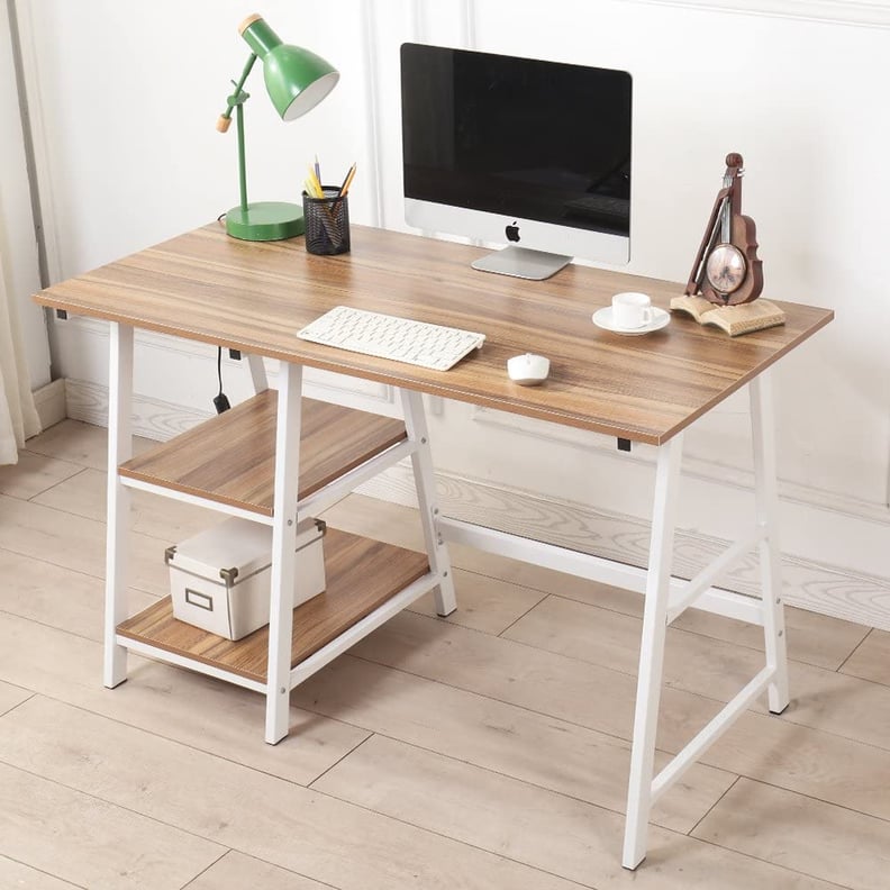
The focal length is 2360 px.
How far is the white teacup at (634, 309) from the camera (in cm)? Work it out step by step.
Edges: (611, 307), (652, 307)
Physical size across the line of sight ≈ 6.6 cm
Size in the image = 652 - 611 = 41 px
Distance = focal length * physical size / size in the image = 2360 * 6.6 / 41 = 379.9 cm
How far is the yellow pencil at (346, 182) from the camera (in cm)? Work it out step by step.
Edges: (354, 164), (342, 197)
Physical size across the line of sight ≈ 6.5 cm
Size in the image = sqrt((354 - 342)^2 + (197 - 164)^2) = 35 px
Distance = focal length * physical size / size in the image = 2360 * 6.5 / 35 = 438.3 cm
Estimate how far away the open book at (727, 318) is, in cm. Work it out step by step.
Edges: (670, 310), (785, 315)
Physical size across the line of sight ≈ 18.6 cm
Size in the image = sqrt((785 - 670)^2 + (315 - 310)^2) = 115 px
Distance = focal length * physical size / size in the image = 2360 * 18.6 / 115 = 381.7 cm
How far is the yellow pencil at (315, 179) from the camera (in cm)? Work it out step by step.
Edges: (314, 163), (321, 199)
Physical size across the line of sight ≈ 6.8 cm
Size in the image = sqrt((321 - 314)^2 + (199 - 163)^2) = 37 px
Distance = focal length * physical size / size in the image = 2360 * 6.8 / 37 = 433.7 cm
